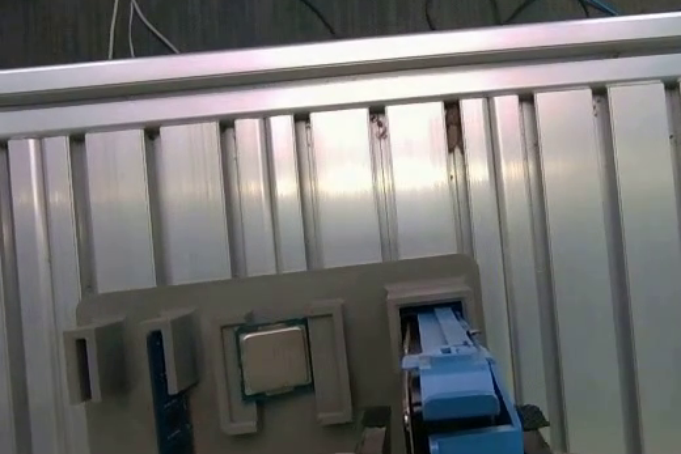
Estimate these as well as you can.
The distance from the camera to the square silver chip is 25.4 centimetres.
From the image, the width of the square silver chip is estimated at 3.2 centimetres.
